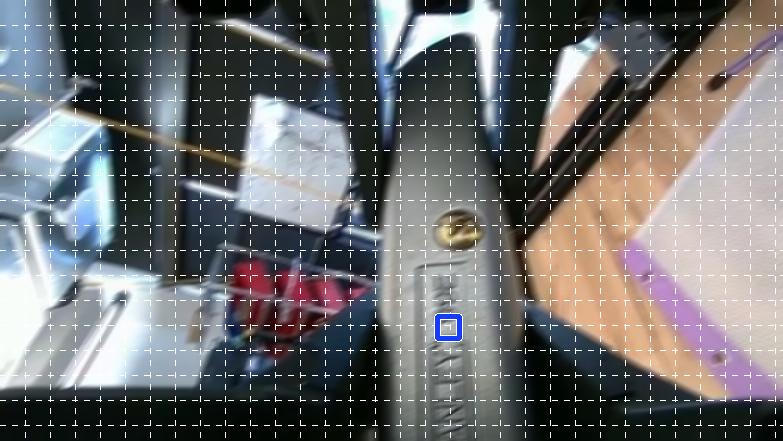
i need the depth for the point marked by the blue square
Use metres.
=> 0.080 m
